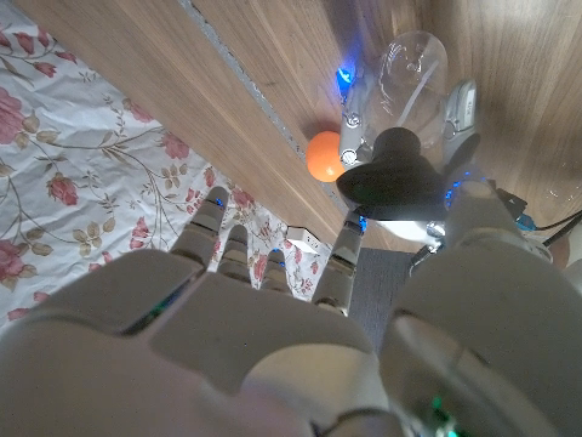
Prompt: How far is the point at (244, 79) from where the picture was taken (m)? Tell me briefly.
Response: That's 0.395 meters.

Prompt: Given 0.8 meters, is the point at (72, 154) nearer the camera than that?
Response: yes

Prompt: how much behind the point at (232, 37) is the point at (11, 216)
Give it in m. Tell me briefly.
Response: Around 0.065 meters, I think.

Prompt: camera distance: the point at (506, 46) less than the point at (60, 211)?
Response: yes

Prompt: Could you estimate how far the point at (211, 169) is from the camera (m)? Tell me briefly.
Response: Depth: 0.667 meters.

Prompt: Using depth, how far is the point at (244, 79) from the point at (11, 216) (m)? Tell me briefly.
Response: It's about 0.365 meters.

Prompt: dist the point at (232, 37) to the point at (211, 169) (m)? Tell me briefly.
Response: Roughly 0.361 meters in a straight line.

